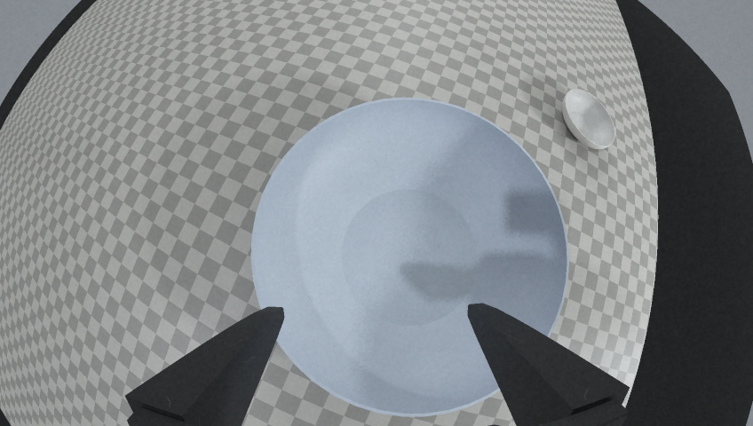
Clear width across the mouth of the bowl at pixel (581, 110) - 81 mm
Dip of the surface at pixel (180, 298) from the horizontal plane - 0 degrees
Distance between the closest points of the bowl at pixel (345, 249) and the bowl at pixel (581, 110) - 124 mm
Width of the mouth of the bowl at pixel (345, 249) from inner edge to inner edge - 227 mm
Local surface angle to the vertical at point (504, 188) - 50 degrees
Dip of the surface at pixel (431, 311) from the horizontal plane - 0 degrees
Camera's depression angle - 73 degrees
